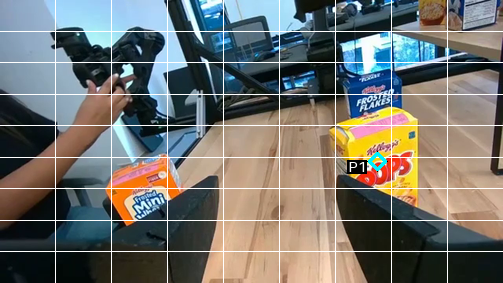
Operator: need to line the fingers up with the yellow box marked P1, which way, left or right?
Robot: right
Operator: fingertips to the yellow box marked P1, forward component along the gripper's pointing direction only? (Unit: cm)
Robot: 12.9 cm
